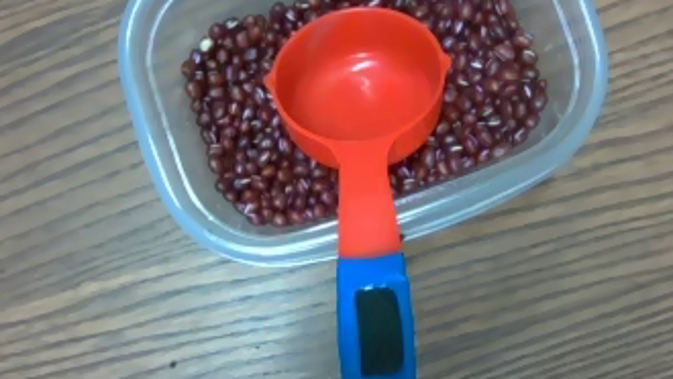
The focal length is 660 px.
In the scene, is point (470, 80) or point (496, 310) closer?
point (470, 80)

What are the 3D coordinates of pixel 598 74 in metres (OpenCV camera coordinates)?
(0.088, -0.038, 0.219)

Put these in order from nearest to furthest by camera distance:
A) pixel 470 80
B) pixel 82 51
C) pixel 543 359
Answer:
pixel 470 80 < pixel 543 359 < pixel 82 51

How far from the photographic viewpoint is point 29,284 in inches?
11.75

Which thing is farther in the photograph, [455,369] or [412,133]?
[455,369]

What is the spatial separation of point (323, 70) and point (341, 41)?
0.044 feet

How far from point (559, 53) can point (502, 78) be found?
2.7 cm

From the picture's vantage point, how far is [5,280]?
0.981ft

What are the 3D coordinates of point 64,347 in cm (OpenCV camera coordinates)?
(-12.1, 7.1, 29.5)

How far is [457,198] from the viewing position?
0.722ft

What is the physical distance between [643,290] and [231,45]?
0.671 ft

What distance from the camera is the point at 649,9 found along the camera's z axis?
0.29 meters

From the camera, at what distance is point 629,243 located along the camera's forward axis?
0.940 feet

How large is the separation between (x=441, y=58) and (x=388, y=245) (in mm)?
79

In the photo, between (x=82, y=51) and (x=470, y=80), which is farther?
(x=82, y=51)

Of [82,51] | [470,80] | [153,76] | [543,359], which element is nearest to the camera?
[153,76]

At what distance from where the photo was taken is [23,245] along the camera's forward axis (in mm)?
300

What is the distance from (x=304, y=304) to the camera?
291mm

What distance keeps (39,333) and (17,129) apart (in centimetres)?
9.3

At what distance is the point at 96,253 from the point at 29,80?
85 millimetres

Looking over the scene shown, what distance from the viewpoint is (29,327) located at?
29.7 centimetres

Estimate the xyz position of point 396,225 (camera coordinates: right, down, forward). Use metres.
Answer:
(0.020, 0.012, 0.212)

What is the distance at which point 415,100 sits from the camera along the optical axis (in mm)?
255
